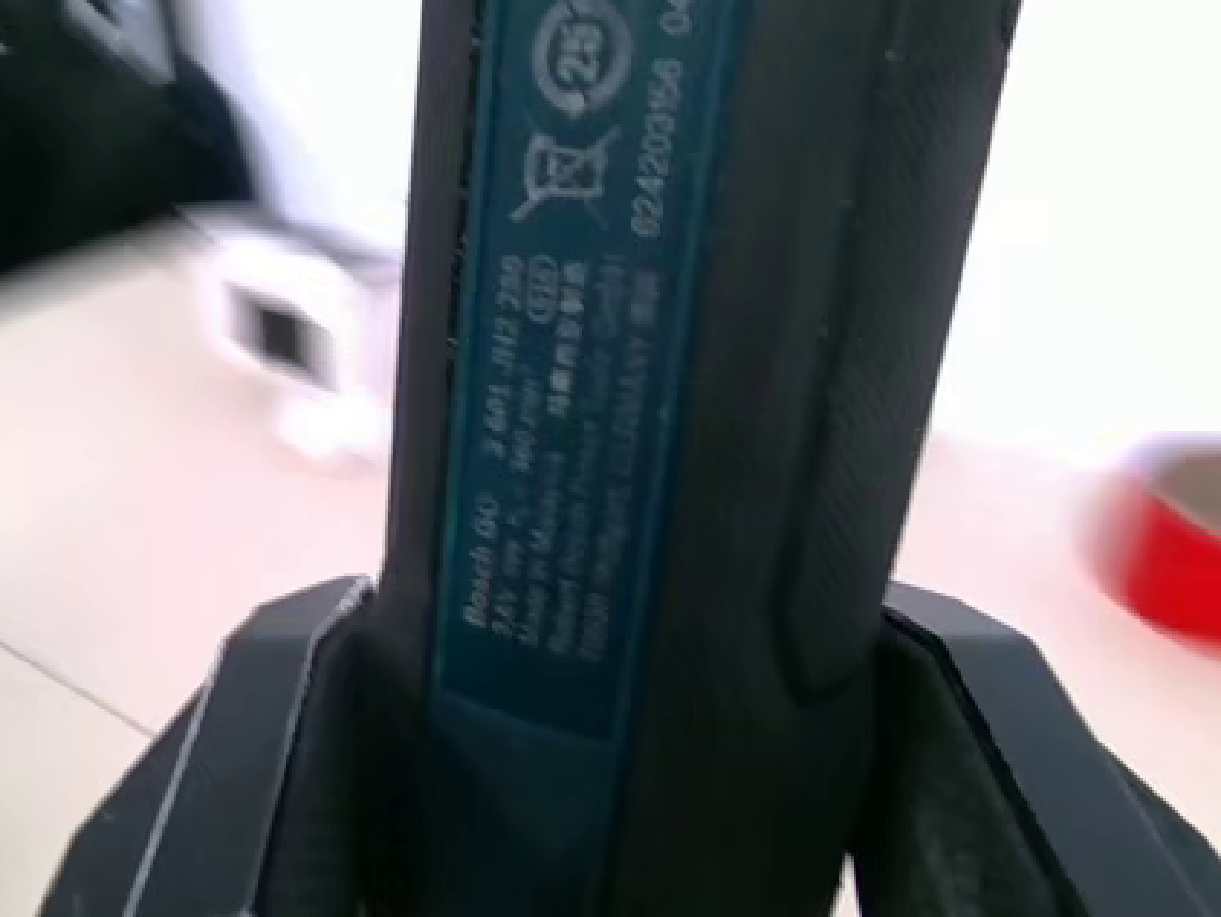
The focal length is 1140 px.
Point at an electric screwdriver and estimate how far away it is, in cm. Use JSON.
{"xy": [707, 105], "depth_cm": 5.9}
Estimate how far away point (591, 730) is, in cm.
7.0
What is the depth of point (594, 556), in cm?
6.6
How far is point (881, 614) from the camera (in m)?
0.075
